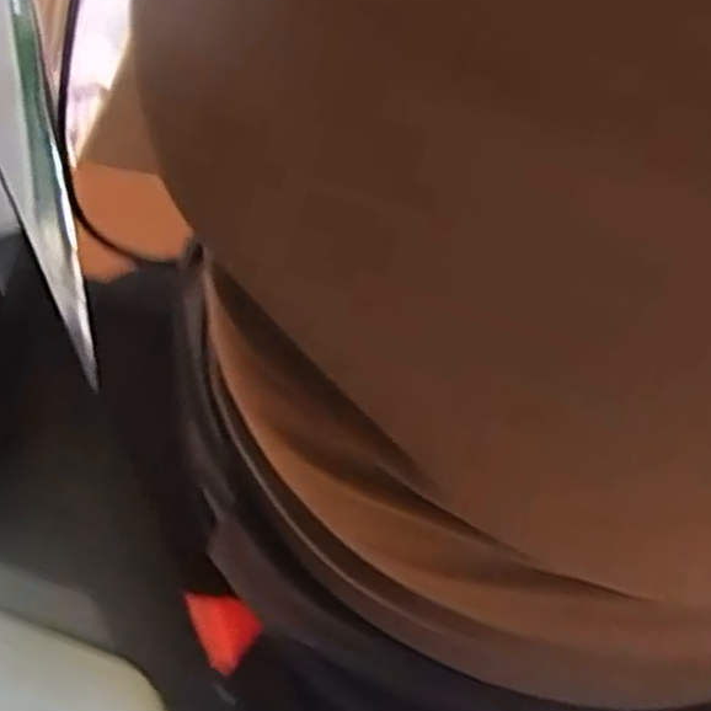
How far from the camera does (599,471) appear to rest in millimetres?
243

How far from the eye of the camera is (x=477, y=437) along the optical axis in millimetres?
255

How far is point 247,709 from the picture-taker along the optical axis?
1.214 ft

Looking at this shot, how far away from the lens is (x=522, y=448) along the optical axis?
251mm

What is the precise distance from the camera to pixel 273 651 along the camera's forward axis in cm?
37.7
